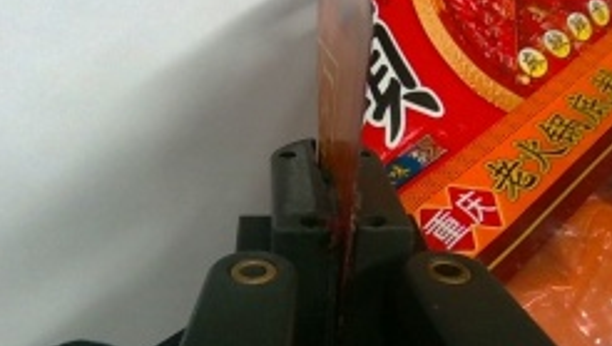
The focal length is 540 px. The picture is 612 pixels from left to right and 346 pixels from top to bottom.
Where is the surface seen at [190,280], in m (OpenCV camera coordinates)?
(-0.025, 0.023, 0.114)

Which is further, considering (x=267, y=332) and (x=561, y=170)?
(x=561, y=170)

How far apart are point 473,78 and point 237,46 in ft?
0.203

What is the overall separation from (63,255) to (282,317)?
0.218 feet

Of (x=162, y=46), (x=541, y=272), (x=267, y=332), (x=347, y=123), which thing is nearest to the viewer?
(x=267, y=332)

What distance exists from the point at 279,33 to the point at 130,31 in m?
0.041

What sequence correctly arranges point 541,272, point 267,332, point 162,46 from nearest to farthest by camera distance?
point 267,332 → point 541,272 → point 162,46

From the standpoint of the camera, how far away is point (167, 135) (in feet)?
0.423

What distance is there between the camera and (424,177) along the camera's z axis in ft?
0.357

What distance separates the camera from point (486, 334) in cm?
6.3

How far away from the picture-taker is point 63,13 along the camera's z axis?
0.139 metres

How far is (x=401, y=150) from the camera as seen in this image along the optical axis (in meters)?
0.110

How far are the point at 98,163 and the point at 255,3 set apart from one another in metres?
0.066

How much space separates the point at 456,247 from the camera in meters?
0.102

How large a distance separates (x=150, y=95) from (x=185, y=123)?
1.2 cm

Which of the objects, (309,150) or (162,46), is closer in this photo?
(309,150)

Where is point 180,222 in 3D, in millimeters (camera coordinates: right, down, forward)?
(-28, 11, 119)

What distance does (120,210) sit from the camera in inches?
4.62

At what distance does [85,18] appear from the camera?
0.140 metres

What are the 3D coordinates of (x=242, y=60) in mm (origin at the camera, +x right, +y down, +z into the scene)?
(-17, -30, 144)

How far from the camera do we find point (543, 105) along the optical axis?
0.129 m

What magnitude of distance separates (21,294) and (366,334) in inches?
2.75
